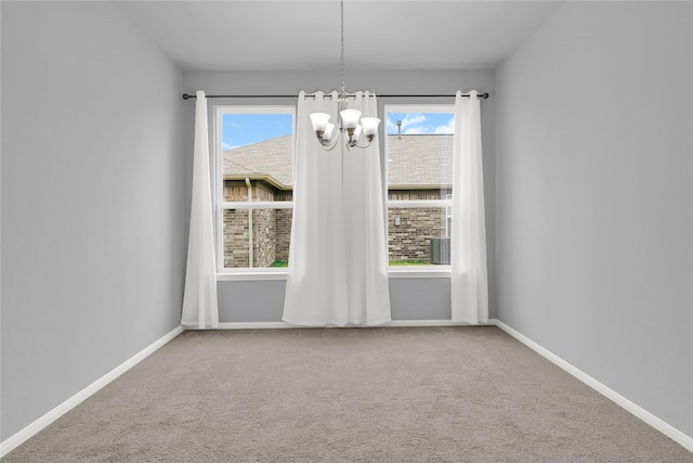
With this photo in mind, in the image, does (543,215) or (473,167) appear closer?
(543,215)

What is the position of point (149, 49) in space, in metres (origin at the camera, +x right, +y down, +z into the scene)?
(-1.69, -1.57, 3.47)

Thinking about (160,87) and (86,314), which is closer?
(86,314)

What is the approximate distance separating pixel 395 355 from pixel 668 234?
2.06 metres

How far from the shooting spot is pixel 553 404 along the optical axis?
7.87ft

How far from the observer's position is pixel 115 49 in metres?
2.94

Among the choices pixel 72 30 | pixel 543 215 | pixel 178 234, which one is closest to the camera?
pixel 72 30

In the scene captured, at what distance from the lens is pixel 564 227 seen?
9.82 feet

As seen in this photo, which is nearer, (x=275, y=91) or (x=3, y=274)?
(x=3, y=274)

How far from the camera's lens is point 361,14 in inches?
122

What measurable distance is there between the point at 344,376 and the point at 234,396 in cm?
77

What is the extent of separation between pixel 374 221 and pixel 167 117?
87.3 inches

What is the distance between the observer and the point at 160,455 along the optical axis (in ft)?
6.24

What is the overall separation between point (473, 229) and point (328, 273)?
5.08 feet

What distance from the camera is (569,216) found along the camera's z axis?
2938mm

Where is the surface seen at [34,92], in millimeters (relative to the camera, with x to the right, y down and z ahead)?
(-1665, -739, 2145)

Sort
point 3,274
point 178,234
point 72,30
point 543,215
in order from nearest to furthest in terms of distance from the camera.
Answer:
point 3,274 → point 72,30 → point 543,215 → point 178,234

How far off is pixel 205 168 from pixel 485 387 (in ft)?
10.5

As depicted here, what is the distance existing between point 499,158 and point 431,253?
3.94 ft

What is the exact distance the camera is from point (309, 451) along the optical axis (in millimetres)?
1928

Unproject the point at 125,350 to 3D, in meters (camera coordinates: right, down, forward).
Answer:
(-1.67, 0.90, 3.04)

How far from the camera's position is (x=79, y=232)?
2500 mm

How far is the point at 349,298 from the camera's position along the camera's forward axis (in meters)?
4.14
